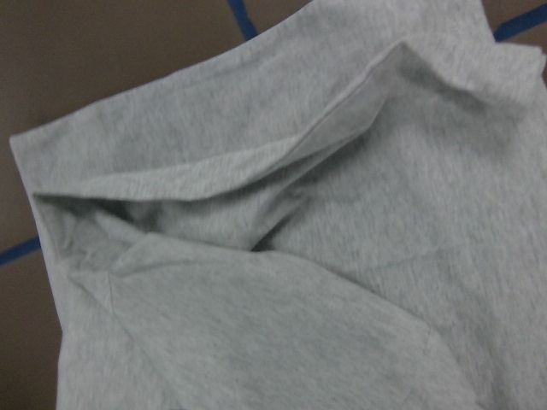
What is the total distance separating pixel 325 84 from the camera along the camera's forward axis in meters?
0.24

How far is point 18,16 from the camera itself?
308 millimetres

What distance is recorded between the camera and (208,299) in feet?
0.76

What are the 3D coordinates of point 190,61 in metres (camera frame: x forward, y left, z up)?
(0.274, 0.059, 0.099)

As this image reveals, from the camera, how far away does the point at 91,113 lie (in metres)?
0.28

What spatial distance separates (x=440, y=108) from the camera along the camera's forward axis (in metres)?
0.23

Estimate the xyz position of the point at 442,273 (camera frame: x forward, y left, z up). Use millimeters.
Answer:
(222, -94, -39)

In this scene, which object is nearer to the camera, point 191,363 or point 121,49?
point 191,363

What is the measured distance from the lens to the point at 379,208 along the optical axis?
0.23 metres

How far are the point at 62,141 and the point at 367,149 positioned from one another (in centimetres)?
21.6

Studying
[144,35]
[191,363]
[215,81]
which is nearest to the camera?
[191,363]

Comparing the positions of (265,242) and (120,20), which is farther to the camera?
(120,20)

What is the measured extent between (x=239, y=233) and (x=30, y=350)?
0.20 metres

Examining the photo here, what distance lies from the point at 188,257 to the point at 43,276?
14.2 cm

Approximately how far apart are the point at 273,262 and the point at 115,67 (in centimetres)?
18.8

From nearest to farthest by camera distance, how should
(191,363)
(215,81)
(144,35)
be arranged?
(191,363) → (215,81) → (144,35)

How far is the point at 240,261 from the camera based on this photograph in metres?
0.22

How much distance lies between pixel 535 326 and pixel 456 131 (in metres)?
0.12

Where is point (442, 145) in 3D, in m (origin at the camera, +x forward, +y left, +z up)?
(0.225, -0.095, 0.033)

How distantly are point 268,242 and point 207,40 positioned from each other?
14.6cm

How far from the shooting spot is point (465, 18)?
0.753ft

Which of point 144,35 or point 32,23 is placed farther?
point 32,23

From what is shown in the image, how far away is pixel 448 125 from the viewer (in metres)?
0.23
